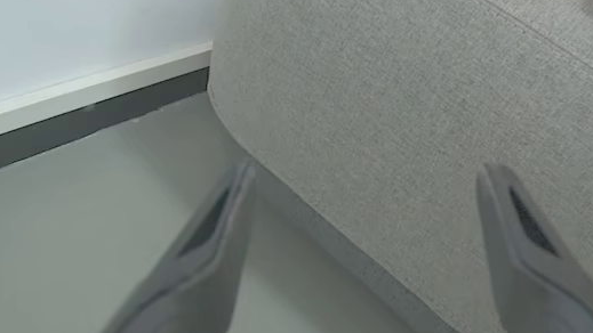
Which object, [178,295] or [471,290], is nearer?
[178,295]

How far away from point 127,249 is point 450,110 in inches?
12.72

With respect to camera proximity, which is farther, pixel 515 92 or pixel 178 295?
pixel 515 92

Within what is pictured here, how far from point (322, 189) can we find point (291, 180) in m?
0.031

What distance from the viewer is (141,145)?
0.598m

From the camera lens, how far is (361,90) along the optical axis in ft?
1.238

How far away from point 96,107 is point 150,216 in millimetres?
122

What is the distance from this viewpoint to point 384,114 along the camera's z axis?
1.221 feet

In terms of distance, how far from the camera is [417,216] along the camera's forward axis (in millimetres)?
380

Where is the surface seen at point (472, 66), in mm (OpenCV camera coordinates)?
(109, -62, 331)

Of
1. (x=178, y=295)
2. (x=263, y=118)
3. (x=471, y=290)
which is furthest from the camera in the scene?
(x=263, y=118)

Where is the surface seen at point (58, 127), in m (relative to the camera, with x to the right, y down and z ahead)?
(-0.223, -0.037, 0.548)

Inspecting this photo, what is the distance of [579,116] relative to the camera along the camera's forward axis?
0.997 ft

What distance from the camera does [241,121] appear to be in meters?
0.463

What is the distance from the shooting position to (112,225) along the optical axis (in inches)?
20.85

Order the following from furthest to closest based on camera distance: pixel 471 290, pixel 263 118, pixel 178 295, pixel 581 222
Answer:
pixel 263 118 > pixel 471 290 > pixel 581 222 > pixel 178 295

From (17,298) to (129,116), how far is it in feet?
0.733

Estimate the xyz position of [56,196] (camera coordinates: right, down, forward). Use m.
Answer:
(-0.219, 0.028, 0.534)

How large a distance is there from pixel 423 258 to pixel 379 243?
3.7 cm

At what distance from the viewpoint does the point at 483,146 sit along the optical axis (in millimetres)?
334

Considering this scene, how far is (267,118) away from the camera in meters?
0.441

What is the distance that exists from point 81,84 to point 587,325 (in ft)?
1.737

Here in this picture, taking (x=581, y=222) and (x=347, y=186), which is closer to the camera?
(x=581, y=222)
